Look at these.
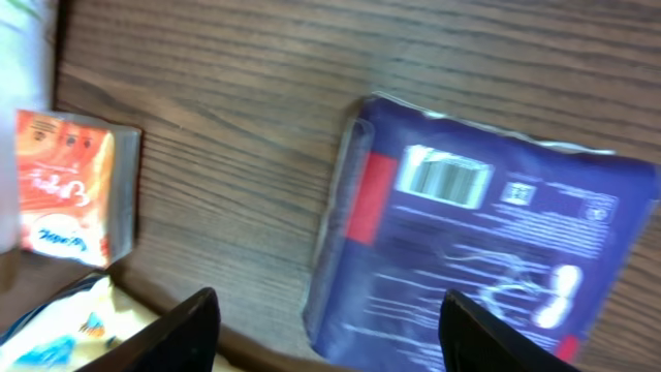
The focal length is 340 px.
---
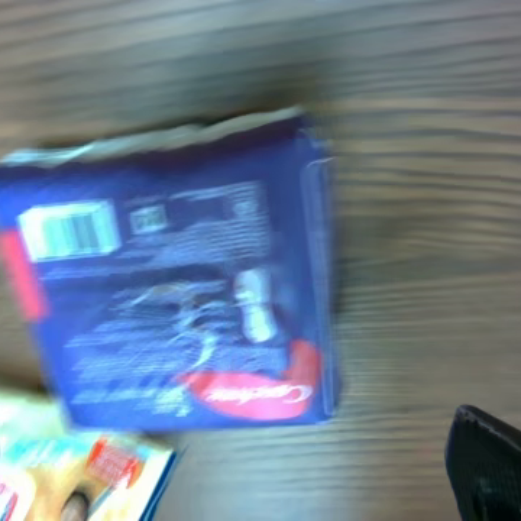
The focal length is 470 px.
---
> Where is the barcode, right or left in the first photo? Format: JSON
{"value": "right"}
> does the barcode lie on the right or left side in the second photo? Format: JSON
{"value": "left"}
